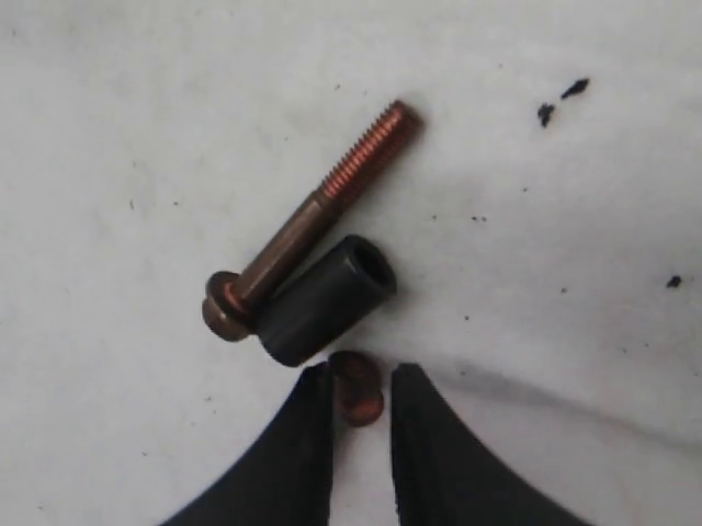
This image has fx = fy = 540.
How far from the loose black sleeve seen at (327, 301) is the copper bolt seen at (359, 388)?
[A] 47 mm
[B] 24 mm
[B]
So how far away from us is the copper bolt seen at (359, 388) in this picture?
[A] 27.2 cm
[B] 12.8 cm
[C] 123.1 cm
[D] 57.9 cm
[B]
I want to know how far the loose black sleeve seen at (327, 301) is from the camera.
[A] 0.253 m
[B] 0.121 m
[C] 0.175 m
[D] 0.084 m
[B]
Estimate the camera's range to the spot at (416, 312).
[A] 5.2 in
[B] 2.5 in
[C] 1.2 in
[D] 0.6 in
[A]
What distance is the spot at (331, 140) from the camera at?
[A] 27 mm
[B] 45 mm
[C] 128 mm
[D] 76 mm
[C]
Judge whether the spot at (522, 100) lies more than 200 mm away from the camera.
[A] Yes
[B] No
[B]
